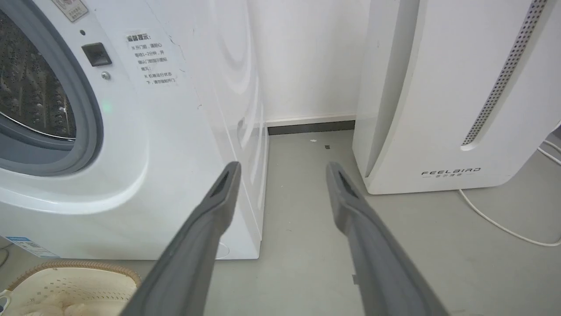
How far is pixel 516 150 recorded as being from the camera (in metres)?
0.47

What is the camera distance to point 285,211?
622 millimetres

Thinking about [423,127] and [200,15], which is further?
[423,127]

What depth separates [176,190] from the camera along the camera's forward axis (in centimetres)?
33.1

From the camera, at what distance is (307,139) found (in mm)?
856

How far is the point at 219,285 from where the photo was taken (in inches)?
19.30

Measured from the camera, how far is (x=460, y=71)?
1.161ft

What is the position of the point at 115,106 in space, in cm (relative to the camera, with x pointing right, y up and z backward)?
(-20.1, 6.1, -26.0)

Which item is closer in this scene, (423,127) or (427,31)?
(427,31)

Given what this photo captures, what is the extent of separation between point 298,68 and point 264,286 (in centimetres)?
63.8

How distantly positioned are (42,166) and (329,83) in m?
0.74

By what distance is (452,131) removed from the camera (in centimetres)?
43.8

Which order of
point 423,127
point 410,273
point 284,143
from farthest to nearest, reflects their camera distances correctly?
point 284,143
point 423,127
point 410,273

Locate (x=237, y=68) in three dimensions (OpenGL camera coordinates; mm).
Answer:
(-81, 168, -414)

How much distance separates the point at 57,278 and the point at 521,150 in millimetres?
1048

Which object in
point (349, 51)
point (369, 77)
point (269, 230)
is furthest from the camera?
point (349, 51)

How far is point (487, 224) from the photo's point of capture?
51.9cm

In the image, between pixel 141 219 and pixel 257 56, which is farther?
pixel 257 56

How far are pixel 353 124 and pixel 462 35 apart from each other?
0.53 metres

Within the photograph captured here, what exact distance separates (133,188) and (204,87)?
0.707ft

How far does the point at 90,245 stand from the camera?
0.47m

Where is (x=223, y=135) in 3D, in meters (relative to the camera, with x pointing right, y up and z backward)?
(-0.079, 0.028, -0.302)

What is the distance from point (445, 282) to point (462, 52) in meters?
0.45
